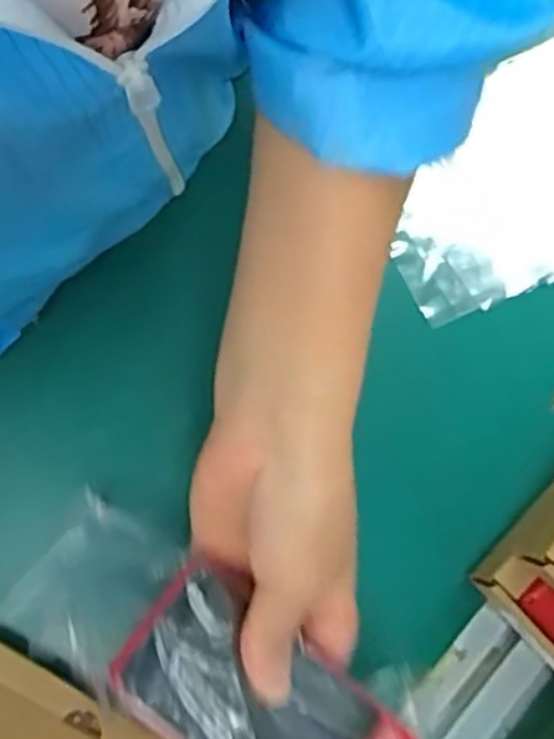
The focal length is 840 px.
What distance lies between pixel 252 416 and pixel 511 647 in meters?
0.241

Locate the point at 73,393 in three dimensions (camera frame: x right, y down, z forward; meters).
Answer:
(-0.119, 0.014, 0.491)

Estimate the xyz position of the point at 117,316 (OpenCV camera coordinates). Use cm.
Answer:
(-9.5, -3.2, 49.4)

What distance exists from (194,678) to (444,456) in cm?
20.2

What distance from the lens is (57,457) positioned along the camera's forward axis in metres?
0.484

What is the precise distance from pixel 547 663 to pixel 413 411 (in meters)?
0.141

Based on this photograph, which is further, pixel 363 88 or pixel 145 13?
pixel 363 88

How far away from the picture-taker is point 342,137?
11.74 inches

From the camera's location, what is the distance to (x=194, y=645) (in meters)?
0.350

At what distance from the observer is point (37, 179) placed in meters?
0.264

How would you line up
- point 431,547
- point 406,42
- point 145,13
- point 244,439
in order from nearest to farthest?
point 145,13 → point 406,42 → point 244,439 → point 431,547

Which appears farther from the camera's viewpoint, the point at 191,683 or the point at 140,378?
the point at 140,378

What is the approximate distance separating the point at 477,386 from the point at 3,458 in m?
0.272

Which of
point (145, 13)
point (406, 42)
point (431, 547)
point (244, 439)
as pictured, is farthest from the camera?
point (431, 547)

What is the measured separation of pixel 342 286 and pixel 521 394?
0.722 ft

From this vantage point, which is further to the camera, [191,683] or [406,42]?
[191,683]

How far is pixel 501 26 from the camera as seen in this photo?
0.889 feet

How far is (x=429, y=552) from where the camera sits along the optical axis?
478 mm

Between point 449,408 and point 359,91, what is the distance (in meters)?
0.242

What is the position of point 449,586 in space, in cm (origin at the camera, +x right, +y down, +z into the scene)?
(8.8, 11.1, 47.8)

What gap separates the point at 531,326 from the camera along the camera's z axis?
19.93 inches

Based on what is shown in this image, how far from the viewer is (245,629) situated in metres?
0.348

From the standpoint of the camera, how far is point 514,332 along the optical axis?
19.90 inches
